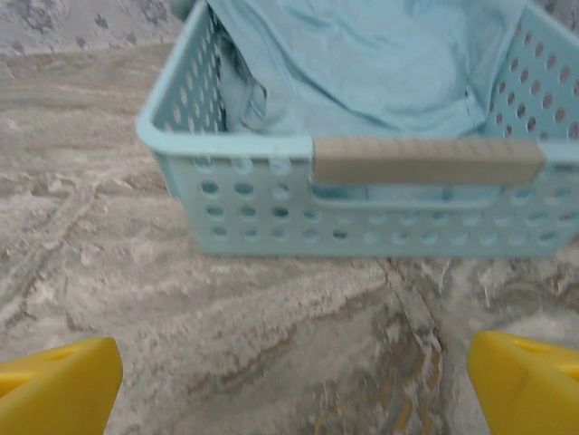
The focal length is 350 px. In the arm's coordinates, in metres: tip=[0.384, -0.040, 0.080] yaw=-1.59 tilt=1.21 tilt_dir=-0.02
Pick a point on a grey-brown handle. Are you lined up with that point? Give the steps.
Grey-brown handle: at (426, 162)
Spot straight below the gripper: (293, 419)
Gap right in the image: about 0.045 m
Gap up in the image: about 0.055 m
Image right, in the arm's axes = (cos(yaw), sin(yaw)) = (cos(-1.59), sin(-1.59)) = (-0.019, -1.000)
Image up, in the arm's axes = (-sin(yaw), cos(yaw)) = (1.000, -0.019)
Move = gap right * image right + gap up * image up = 0.045 * (-0.019, -1.000) + 0.055 * (1.000, -0.019) = (0.054, -0.046) m
New position = tip + move = (0.384, -0.040) + (0.054, -0.046) = (0.438, -0.086) m
Length of the move = sqrt(0.054^2 + (-0.046)^2) = 0.071 m
Lined up (within 0.02 m)? 0.071 >= 0.02, so no
